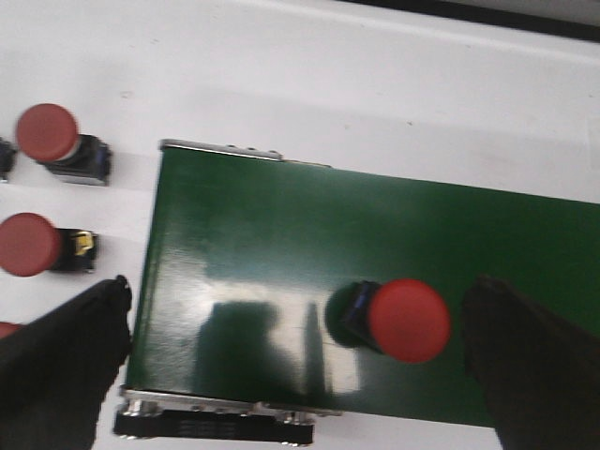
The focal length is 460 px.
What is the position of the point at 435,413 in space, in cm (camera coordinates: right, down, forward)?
(7.9, 12.2, 27.1)

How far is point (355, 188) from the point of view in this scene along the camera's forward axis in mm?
296

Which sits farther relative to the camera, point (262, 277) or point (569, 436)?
point (262, 277)

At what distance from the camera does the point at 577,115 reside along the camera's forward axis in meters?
0.40

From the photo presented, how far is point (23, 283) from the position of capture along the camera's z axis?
1.089ft

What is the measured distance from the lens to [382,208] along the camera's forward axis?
0.967 feet

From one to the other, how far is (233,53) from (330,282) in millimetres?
217

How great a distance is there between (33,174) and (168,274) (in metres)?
0.16

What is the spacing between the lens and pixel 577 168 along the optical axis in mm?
390

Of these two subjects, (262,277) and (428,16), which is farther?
(428,16)

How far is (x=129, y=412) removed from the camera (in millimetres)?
256

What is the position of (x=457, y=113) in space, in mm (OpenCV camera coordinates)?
(133, -77, 394)

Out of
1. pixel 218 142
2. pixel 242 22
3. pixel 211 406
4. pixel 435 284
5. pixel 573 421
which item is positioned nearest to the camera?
pixel 573 421

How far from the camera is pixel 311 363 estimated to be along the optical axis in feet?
0.89

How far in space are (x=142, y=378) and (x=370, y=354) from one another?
13.2 cm

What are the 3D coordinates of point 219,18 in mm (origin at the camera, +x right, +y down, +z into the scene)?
(-69, -159, 394)

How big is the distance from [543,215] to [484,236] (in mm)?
43

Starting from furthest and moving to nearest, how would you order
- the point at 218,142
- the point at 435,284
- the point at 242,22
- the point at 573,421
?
the point at 242,22 > the point at 218,142 > the point at 435,284 > the point at 573,421

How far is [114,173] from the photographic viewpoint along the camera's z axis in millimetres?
355

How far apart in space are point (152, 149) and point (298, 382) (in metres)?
0.21

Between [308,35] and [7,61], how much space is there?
0.801 ft

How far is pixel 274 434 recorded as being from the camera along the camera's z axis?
282 mm

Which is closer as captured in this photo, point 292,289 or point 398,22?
point 292,289
